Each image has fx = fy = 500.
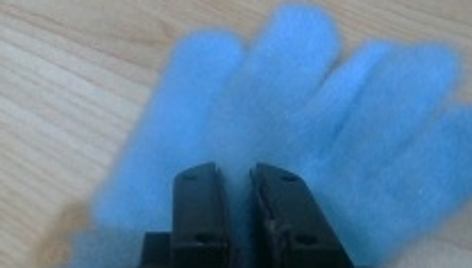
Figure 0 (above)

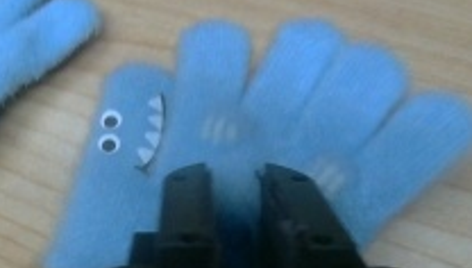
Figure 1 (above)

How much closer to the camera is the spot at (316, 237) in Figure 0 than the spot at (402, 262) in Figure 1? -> 39 mm.
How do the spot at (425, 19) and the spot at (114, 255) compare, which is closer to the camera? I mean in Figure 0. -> The spot at (114, 255).
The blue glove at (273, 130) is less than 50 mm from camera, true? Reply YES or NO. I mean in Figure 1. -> NO.
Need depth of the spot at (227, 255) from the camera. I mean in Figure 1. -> 96 mm.
